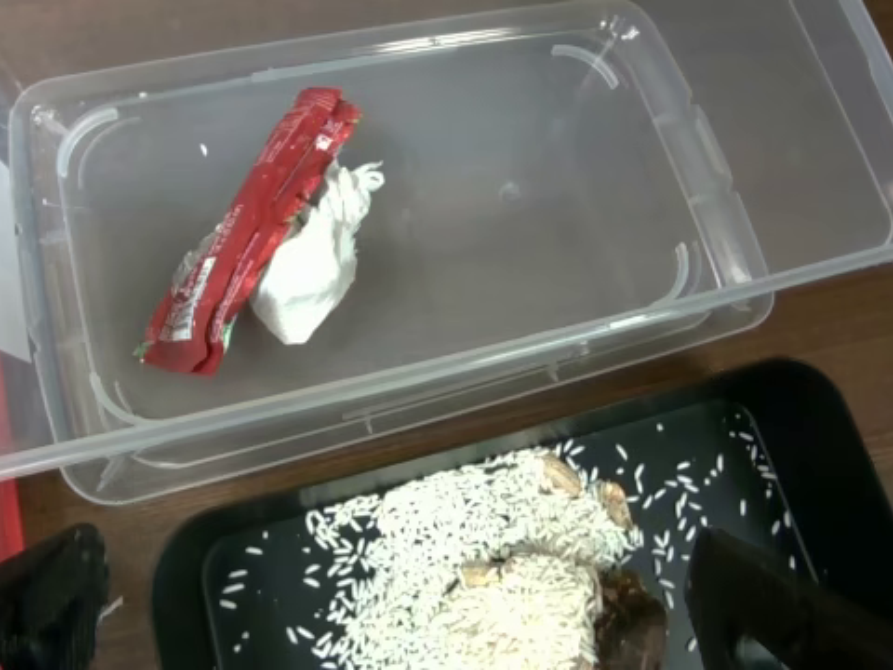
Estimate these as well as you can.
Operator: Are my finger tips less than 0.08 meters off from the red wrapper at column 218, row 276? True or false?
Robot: False.
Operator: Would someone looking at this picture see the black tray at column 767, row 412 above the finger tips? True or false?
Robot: True.
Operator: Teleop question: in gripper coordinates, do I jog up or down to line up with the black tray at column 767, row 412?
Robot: Down.
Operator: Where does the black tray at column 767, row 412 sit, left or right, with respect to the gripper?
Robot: Right.
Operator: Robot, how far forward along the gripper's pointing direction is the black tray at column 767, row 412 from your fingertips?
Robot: 0.154 meters.
